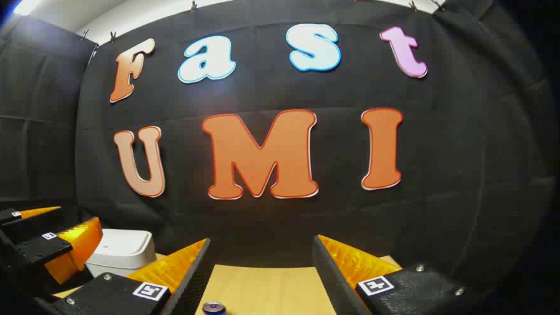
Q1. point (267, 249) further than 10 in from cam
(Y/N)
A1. Y

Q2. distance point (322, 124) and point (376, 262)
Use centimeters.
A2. 55.9 cm

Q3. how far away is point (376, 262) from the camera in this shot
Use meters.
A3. 0.096 m

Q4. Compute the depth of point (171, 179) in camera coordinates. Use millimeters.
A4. 657 mm

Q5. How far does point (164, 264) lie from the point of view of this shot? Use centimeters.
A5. 9.5 cm

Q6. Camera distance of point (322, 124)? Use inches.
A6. 24.3 in

